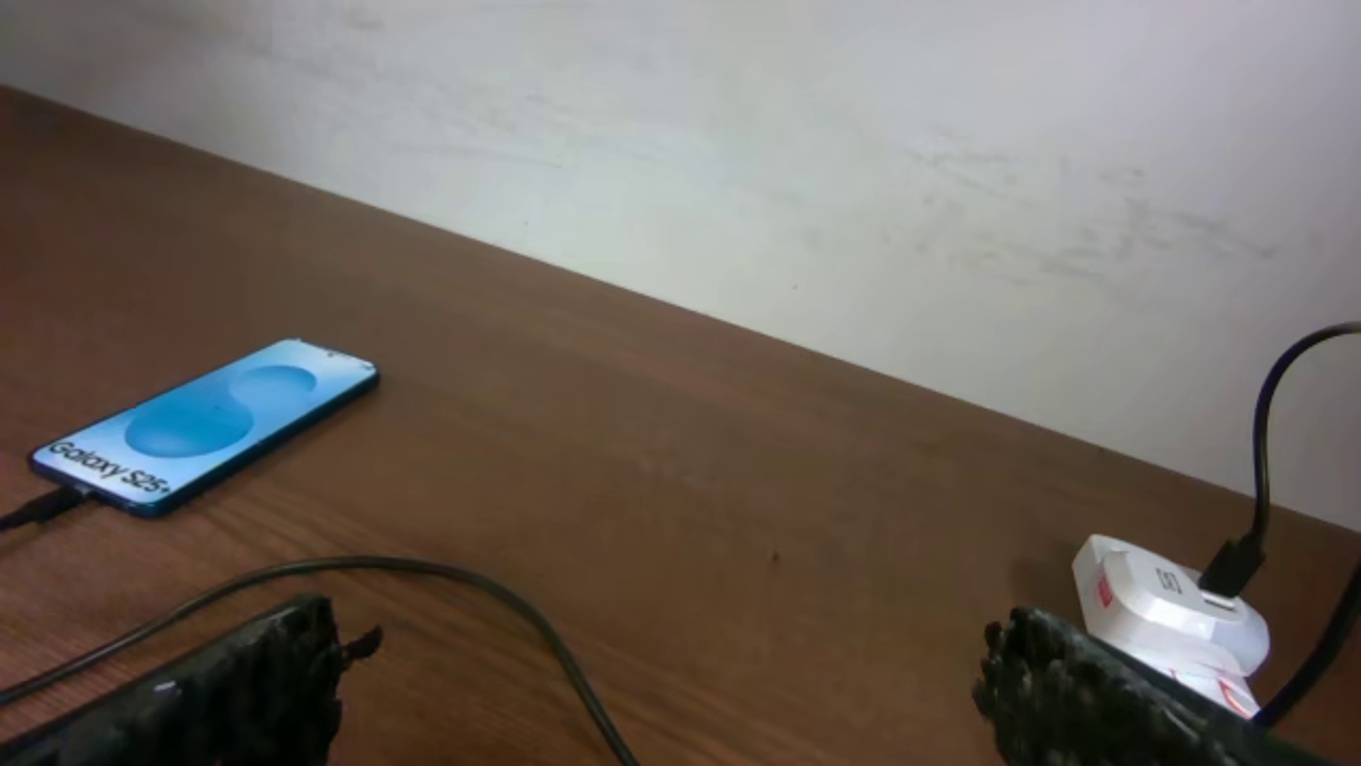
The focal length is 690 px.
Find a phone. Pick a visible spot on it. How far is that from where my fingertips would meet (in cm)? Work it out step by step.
Where the fingertips would meet: at (672, 634), depth ≈ 9.5 cm
Phone: at (143, 458), depth ≈ 32.9 cm
Forward = object depth - fingertip depth = 32.9 - 9.5 = 23.4 cm
Right of the fingertips ≈ -25.5 cm
Down from the fingertips ≈ 0.3 cm
Total distance = √(forward² + right² + down²) = √(23.4² + (-25.5)² + 0.3²) = 34.6 cm
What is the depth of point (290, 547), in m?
0.312
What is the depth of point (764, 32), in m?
0.540
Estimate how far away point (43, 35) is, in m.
0.762
